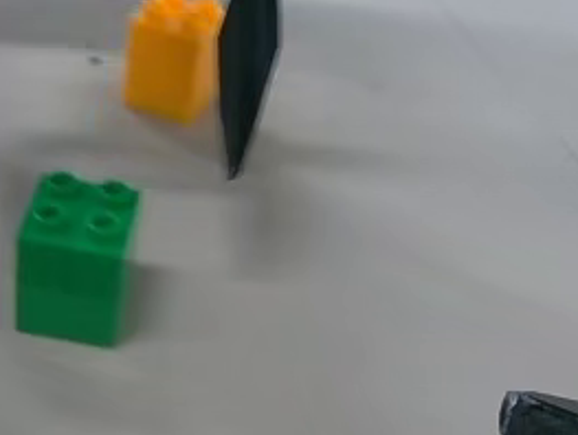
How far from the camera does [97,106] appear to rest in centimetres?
33.1

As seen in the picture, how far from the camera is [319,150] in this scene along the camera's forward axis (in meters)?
0.341

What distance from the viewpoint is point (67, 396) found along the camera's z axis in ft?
0.724

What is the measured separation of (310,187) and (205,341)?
0.294 feet

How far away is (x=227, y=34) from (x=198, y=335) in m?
0.090

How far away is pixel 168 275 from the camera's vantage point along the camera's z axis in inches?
10.48

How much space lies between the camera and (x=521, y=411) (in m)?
0.102

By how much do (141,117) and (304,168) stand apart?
0.064 meters

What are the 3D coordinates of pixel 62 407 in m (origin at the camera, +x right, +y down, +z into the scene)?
(-0.058, 0.049, 0.217)

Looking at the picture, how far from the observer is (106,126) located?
32.2 cm

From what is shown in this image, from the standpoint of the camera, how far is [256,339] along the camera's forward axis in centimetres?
25.3

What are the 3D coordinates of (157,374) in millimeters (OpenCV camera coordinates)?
(-36, 43, 234)

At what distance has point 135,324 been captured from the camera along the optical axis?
247mm

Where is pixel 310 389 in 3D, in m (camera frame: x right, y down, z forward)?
(0.006, 0.048, 0.242)

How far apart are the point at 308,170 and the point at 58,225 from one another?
0.408 ft

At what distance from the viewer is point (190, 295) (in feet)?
0.859
